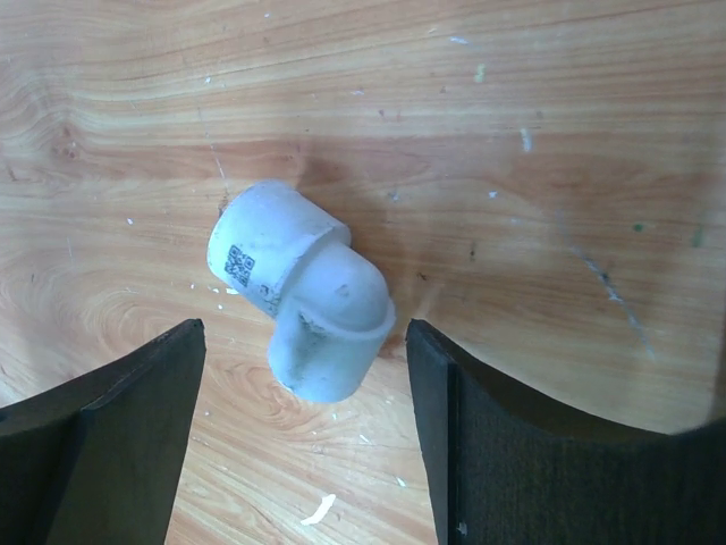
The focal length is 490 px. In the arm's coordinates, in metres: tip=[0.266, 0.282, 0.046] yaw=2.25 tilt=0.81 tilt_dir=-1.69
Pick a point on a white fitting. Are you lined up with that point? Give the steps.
White fitting: at (283, 258)
Going straight down, the gripper lands at: (304, 333)
Error right in the picture ~ -0.002 m
Error up in the picture ~ 0.025 m
Picture right, in the arm's axes = (cos(yaw), sin(yaw)) = (cos(2.25), sin(2.25)) = (-0.628, 0.778)
Picture up, in the arm's axes = (-sin(yaw), cos(yaw)) = (-0.778, -0.628)
Move = error right * picture right + error up * picture up = -0.002 * (-0.628, 0.778) + 0.025 * (-0.778, -0.628) = (-0.018, -0.017) m
Goal = tip + move = (0.266, 0.282) + (-0.018, -0.017) = (0.248, 0.265) m
Distance to move = sqrt((-0.018)**2 + (-0.017)**2) = 0.025 m
Lined up (within 0.02 m)? 0.025 >= 0.02, so no
